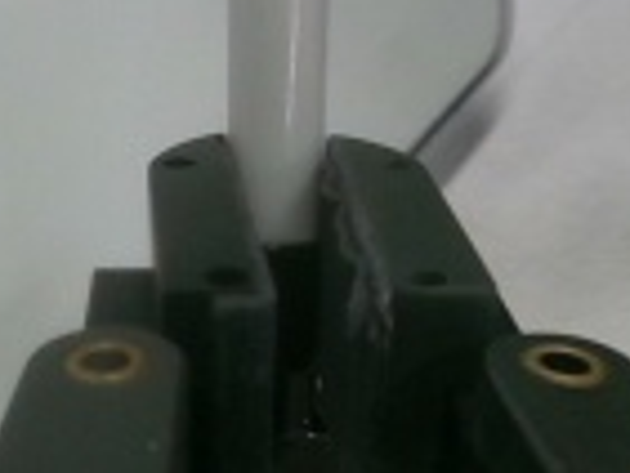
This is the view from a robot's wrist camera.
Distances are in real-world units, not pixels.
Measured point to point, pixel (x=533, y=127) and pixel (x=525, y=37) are 6.2 centimetres apart.
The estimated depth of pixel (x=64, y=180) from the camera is 19.7 centimetres.
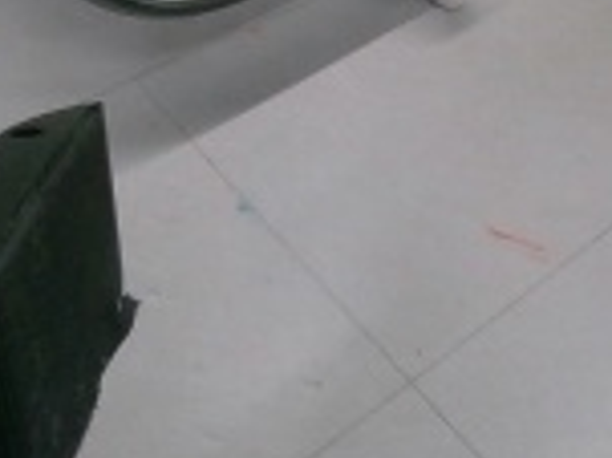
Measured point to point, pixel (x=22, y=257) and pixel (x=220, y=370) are 8.2 centimetres apart.
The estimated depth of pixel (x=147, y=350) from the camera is 16.1 centimetres.
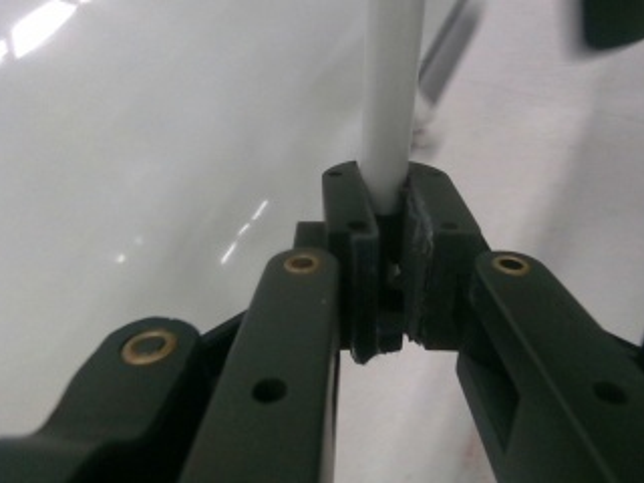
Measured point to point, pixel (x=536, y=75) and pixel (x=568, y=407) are 25.0 centimetres apart.
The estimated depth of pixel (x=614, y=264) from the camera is 18.3 centimetres.
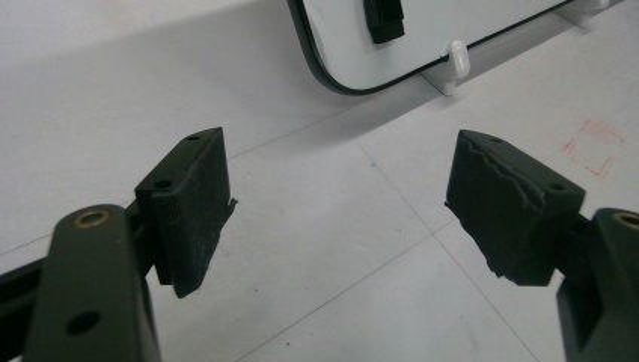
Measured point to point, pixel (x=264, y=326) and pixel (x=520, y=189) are 11.1 centimetres apart.
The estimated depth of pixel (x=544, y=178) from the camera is 7.8 centimetres.
